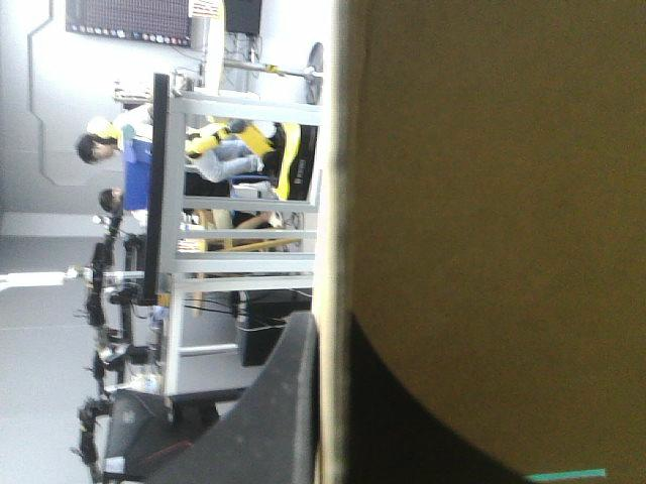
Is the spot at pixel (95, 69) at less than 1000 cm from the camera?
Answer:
Yes
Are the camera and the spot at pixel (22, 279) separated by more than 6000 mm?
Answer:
No
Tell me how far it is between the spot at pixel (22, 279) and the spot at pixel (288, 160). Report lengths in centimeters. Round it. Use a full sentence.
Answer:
The segment joining the spot at pixel (22, 279) and the spot at pixel (288, 160) has a length of 186 cm.
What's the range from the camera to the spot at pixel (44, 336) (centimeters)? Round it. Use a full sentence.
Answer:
The distance from the camera to the spot at pixel (44, 336) is 373 cm.
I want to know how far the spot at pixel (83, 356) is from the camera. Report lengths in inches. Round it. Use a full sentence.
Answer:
The distance from the camera to the spot at pixel (83, 356) is 140 in.
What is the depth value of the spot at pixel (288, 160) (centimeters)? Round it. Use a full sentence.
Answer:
The camera sees the spot at pixel (288, 160) at a depth of 359 cm.
